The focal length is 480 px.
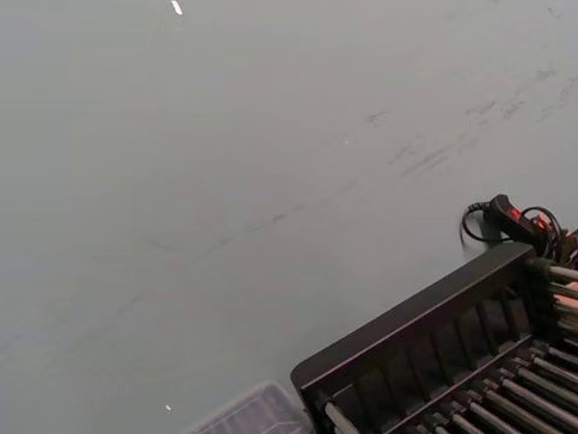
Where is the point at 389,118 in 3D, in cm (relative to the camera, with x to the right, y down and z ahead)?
(9.3, -9.0, 43.4)

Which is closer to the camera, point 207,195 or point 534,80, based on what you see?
point 207,195

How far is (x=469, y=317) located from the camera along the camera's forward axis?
0.395 metres

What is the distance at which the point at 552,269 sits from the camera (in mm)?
374

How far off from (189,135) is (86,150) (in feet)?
0.251

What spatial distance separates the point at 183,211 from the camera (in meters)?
0.389

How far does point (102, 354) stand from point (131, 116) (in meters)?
0.197

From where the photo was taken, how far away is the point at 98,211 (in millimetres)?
371

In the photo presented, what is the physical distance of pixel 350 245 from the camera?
0.445m

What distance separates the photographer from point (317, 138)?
412mm

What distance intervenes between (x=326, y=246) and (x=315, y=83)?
5.72 inches

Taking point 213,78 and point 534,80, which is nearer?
point 213,78

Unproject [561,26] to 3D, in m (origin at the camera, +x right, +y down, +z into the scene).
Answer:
(0.284, -0.198, 0.483)

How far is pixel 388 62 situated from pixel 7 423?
444 millimetres

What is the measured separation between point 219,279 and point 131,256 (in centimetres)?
7.4

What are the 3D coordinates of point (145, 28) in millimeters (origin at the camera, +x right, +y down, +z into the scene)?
(-105, -138, 349)

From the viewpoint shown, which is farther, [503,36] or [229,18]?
[503,36]

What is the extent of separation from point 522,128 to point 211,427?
0.431 metres

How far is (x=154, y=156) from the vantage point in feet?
1.227

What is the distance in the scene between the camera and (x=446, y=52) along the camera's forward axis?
0.440 m

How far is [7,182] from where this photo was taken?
35.0 centimetres
